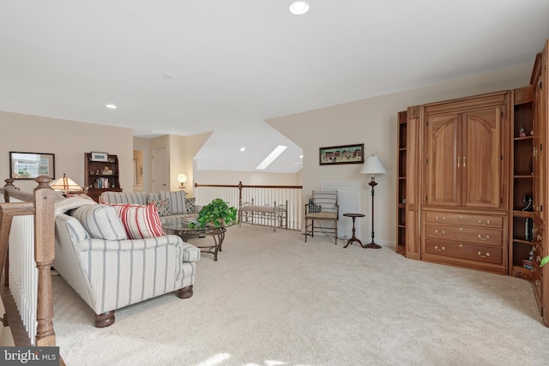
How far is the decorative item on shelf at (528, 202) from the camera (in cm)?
313.6
